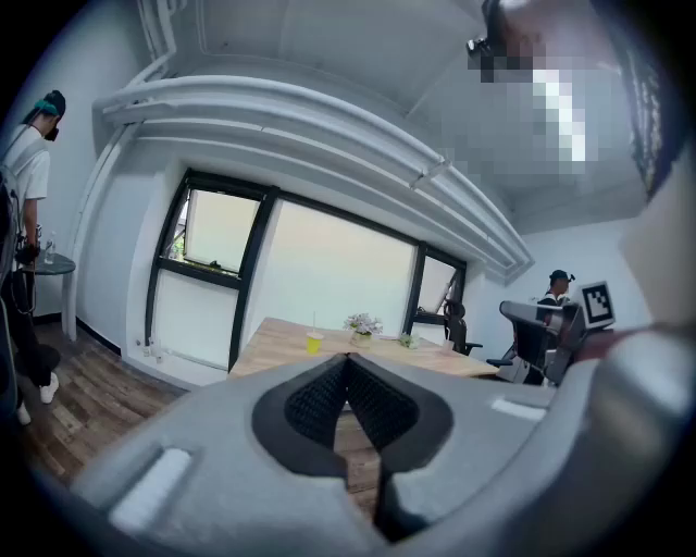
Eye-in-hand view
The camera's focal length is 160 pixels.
For the spot at pixel (x=491, y=296) versus the spot at pixel (x=270, y=178), the deeper object is the spot at pixel (x=491, y=296).
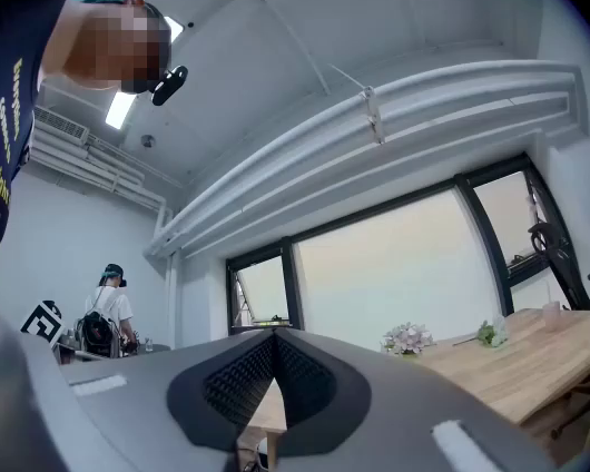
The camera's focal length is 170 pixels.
For the spot at pixel (x=234, y=143) versus the spot at pixel (x=298, y=256), the deeper object is the spot at pixel (x=234, y=143).
